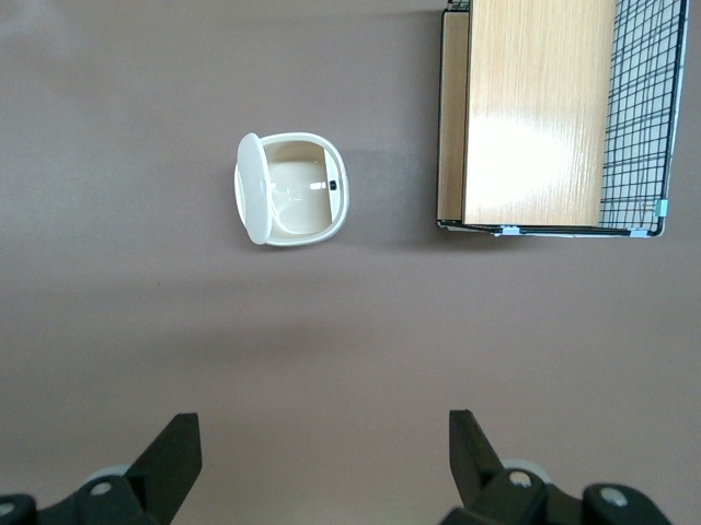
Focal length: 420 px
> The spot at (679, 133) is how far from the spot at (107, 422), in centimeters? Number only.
98.4
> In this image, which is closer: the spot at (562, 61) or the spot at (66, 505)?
spot at (66, 505)
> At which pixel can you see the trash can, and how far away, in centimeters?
(290, 188), 61.8cm
